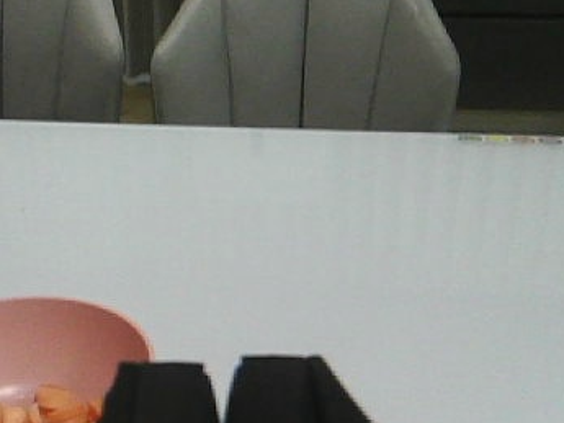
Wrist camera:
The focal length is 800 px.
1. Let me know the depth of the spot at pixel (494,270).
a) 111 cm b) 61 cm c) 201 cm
b
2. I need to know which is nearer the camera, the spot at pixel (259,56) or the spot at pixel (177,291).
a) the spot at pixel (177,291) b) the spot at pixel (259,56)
a
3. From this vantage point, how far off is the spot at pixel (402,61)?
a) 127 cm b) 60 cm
a
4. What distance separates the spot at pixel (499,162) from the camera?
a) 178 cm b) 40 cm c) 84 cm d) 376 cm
c
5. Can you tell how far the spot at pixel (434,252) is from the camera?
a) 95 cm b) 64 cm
b
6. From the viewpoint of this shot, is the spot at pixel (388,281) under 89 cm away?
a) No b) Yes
b
